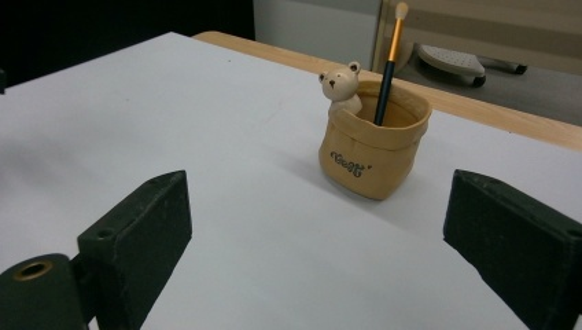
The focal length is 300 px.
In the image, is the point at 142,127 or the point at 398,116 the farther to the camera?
the point at 142,127

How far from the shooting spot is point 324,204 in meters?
0.257

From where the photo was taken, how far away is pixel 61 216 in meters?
0.252

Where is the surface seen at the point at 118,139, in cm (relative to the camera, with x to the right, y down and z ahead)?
(-19.4, -2.8, 33.5)

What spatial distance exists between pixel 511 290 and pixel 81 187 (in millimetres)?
324

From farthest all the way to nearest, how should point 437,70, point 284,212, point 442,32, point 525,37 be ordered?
point 437,70, point 442,32, point 525,37, point 284,212

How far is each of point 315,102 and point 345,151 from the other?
6.32 inches

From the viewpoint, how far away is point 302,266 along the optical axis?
8.42 inches

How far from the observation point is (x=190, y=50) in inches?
20.78

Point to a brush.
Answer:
(386,85)

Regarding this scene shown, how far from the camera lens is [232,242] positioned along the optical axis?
23.0 cm

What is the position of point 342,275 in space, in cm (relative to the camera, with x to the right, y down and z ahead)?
(3.6, 7.7, 20.8)

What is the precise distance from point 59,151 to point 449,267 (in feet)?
1.275

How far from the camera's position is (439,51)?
173.7 cm

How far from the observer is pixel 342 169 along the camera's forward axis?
25.2 cm

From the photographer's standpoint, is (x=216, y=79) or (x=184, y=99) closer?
(x=184, y=99)

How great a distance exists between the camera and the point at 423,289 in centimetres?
19.9

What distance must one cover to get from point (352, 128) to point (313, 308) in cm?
12.8
